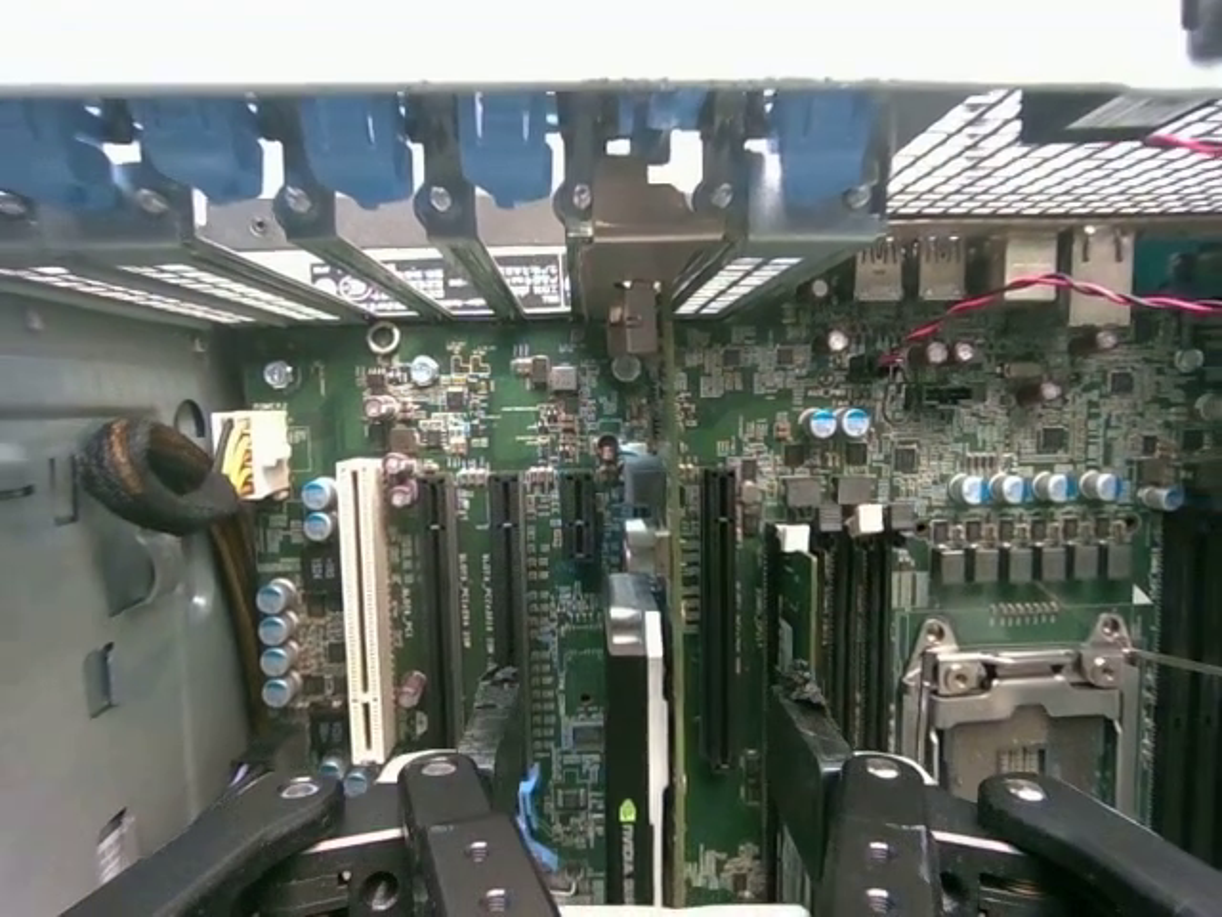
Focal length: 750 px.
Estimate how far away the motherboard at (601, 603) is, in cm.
22.5
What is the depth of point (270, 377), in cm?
21.4
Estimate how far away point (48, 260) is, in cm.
11.5
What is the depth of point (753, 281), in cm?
15.3
